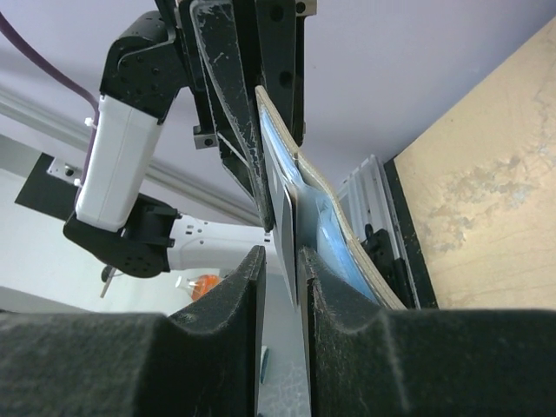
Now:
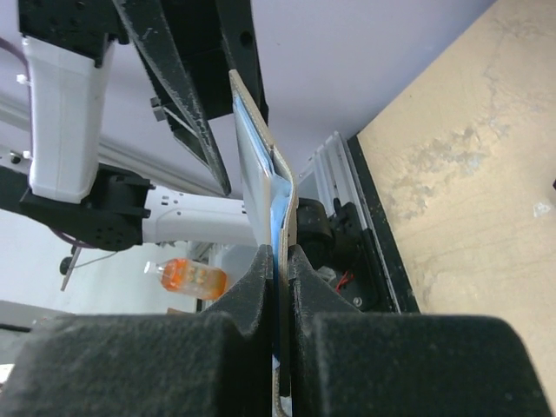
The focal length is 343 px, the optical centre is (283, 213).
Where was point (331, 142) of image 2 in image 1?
[367, 166]
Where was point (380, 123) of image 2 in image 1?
[419, 148]
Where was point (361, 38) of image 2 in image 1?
[400, 61]
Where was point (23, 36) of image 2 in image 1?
moved
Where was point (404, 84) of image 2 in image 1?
[446, 107]
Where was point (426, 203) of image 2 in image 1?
[465, 236]
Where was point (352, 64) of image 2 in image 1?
[390, 87]
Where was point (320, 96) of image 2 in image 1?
[356, 119]
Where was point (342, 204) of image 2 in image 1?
[375, 231]
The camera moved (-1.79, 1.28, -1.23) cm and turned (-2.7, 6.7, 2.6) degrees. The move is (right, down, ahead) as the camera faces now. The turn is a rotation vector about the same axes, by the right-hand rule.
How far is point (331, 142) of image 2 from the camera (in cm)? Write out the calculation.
Same point in image 1: (367, 166)
Lens distortion: small
Corrected for the turn = (367, 166) rotated by (2.7, -6.7, -2.6) degrees = (323, 148)
Shift in x = 323 - 331 = -8 px, too small to triangulate
Depth ≈ 75.2 cm
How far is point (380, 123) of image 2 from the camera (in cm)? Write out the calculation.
Same point in image 1: (419, 148)
Lens distortion: small
Corrected for the turn = (419, 148) rotated by (2.7, -6.7, -2.6) degrees = (372, 129)
Shift in x = 372 - 380 = -8 px, too small to triangulate
Depth ≈ 64.8 cm
